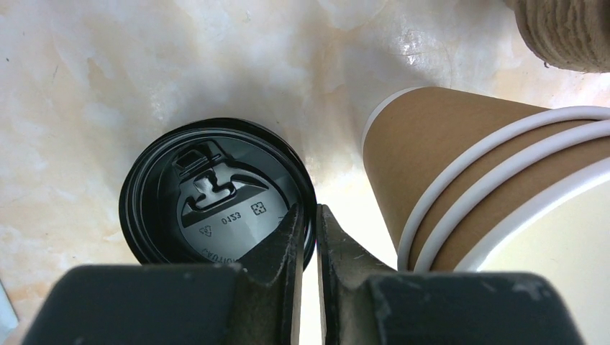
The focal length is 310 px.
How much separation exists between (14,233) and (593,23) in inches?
10.99

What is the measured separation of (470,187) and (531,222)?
16mm

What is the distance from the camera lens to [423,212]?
8.6 centimetres

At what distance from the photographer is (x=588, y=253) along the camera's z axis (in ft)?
0.219

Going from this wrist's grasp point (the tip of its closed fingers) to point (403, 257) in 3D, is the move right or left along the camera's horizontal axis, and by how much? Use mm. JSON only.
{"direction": "right", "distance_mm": 27}

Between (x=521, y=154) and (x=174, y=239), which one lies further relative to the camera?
(x=174, y=239)

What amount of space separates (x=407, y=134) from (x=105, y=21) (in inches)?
5.46

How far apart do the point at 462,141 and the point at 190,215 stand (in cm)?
13.2

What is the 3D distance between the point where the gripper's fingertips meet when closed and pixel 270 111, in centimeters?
5.8

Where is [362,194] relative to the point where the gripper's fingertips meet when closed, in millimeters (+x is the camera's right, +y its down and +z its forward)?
(33, -6, 46)

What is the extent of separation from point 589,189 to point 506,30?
13.6 cm

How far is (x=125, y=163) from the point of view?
0.166m

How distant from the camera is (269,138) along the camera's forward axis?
0.495 ft

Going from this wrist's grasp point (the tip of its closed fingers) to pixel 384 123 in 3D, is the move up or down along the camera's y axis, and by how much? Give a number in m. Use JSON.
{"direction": "up", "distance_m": 0.042}

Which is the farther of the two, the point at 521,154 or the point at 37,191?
the point at 37,191

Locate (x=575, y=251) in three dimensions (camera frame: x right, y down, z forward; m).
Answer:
(0.057, 0.017, 0.066)

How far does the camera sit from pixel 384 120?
0.147 metres

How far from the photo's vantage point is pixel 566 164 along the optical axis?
6.4cm

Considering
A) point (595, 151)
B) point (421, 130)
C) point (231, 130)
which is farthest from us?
point (231, 130)

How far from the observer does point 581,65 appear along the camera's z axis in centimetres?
11.3

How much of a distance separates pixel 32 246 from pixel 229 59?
0.162 m

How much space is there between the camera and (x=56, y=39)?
0.136 m

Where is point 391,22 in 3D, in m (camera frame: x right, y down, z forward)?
(0.040, -0.074, 0.152)

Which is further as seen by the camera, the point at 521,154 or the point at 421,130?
the point at 421,130

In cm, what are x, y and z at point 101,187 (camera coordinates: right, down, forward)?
(-11.6, 0.9, 17.0)

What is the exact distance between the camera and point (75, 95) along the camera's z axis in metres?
0.148

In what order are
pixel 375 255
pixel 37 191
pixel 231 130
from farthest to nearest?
pixel 37 191
pixel 231 130
pixel 375 255
